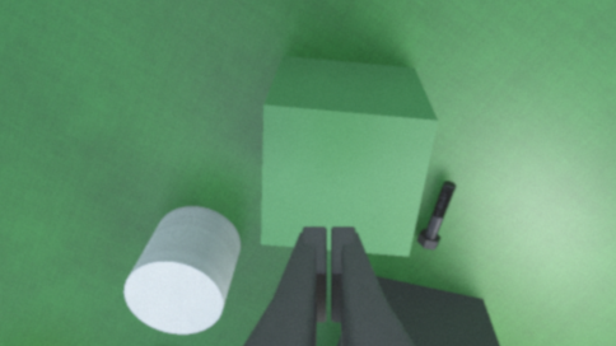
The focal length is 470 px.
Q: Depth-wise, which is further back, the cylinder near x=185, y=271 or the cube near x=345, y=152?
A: Of the pair the cylinder near x=185, y=271 and the cube near x=345, y=152, the one farther out is the cylinder.
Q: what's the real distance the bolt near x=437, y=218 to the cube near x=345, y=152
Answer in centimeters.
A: The 3D distance between the bolt near x=437, y=218 and the cube near x=345, y=152 comes to 8.3 centimeters.
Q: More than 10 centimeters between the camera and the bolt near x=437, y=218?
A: yes
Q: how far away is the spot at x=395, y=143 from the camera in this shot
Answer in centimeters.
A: The distance between the lens and the spot at x=395, y=143 is 14.5 centimeters.
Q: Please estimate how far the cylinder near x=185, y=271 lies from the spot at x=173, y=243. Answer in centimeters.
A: The actual distance between the cylinder near x=185, y=271 and the spot at x=173, y=243 is close to 1.5 centimeters.
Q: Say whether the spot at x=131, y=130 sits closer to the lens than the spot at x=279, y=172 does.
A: no
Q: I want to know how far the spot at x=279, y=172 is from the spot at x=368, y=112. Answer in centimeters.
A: The spot at x=279, y=172 and the spot at x=368, y=112 are 3.4 centimeters apart.
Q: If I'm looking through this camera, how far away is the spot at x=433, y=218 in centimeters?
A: Looking through the camera, the spot at x=433, y=218 is about 21.2 centimeters away.
